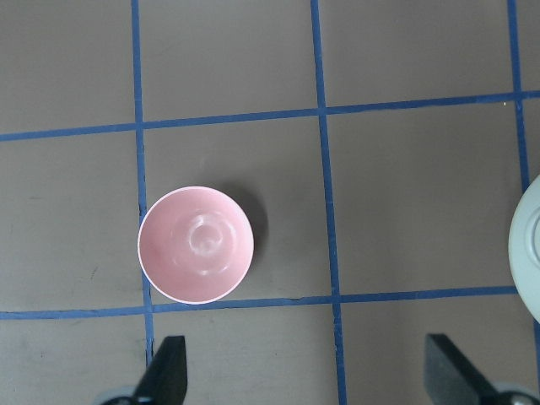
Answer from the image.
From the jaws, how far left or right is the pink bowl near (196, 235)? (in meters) Left: 0.109 m.
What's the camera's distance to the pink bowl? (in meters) Approx. 0.496 m.
